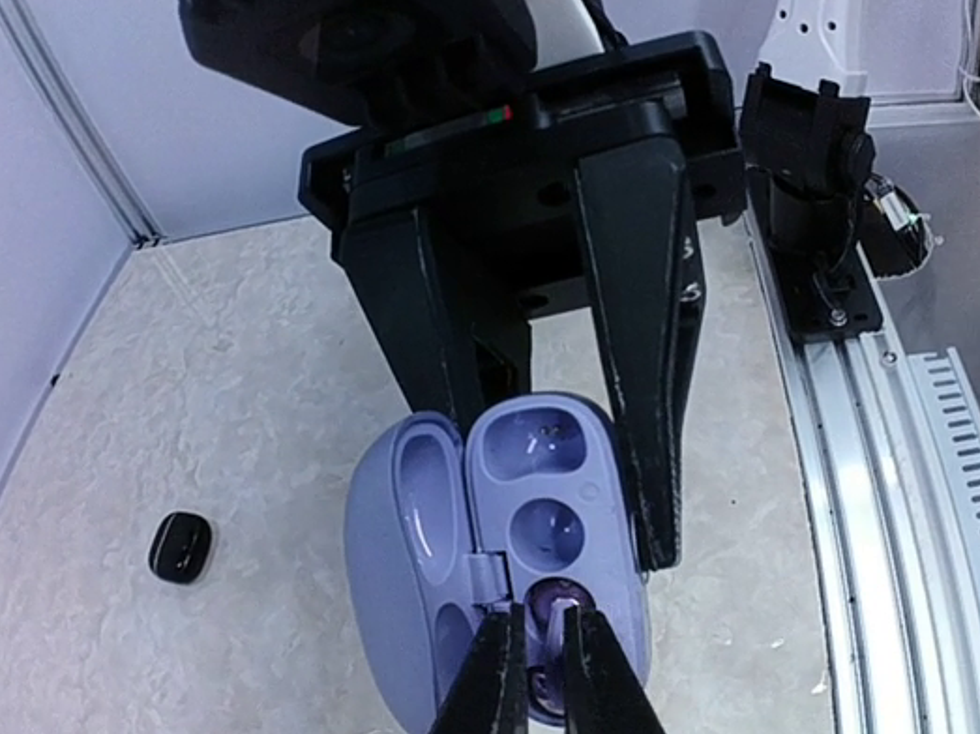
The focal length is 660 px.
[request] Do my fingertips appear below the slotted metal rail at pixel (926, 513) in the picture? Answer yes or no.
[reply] yes
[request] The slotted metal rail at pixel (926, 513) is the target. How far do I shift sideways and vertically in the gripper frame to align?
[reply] 227 mm right, then 163 mm down
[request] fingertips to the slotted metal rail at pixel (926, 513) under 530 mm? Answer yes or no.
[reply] yes
